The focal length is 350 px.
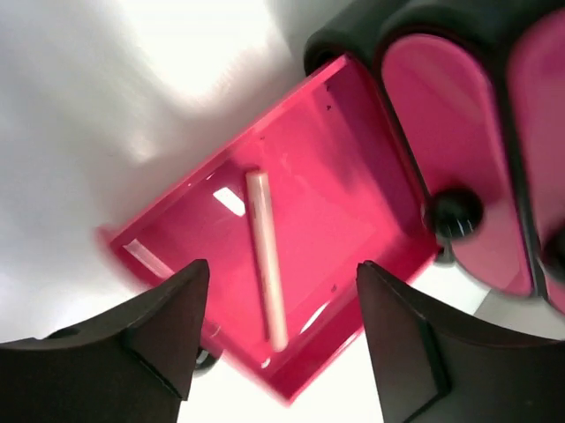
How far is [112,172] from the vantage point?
0.563ft

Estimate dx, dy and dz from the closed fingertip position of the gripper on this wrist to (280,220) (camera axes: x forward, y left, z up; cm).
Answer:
(7.5, 0.3, 1.8)

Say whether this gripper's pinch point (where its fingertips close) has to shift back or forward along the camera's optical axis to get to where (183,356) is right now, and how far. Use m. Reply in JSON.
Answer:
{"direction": "back", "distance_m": 0.036}

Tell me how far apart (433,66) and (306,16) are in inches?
3.87

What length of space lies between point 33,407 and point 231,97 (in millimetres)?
169

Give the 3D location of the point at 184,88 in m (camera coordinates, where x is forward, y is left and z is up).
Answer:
(0.177, 0.054, 0.065)

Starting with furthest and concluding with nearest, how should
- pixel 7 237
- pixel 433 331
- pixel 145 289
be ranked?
pixel 145 289 → pixel 7 237 → pixel 433 331

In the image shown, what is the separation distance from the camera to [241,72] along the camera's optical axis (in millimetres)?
190

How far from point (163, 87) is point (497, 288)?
0.231m

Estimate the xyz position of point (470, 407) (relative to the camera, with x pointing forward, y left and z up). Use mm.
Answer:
(64, -34, -36)

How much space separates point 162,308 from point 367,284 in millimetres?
75

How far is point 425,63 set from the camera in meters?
0.136

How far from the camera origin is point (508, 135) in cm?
13.2

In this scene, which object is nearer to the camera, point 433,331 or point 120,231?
point 433,331

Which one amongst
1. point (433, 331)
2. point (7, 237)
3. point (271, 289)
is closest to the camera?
point (433, 331)

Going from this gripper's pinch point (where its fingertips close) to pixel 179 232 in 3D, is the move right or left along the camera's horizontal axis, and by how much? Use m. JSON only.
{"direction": "left", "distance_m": 0.058}

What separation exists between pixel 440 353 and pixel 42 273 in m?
0.181

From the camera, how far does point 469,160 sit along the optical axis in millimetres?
155

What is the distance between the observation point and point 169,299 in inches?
3.94

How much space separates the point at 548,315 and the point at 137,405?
1.626 feet

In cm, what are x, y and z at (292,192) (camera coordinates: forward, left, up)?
(22.1, -0.2, 1.5)

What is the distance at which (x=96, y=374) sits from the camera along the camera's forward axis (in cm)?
6.2

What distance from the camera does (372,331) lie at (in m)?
0.127

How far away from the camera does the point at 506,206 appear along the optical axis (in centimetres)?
15.9

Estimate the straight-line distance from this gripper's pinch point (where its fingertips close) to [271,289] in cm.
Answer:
8.6

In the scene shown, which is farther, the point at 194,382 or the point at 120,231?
the point at 194,382

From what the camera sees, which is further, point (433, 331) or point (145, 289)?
point (145, 289)
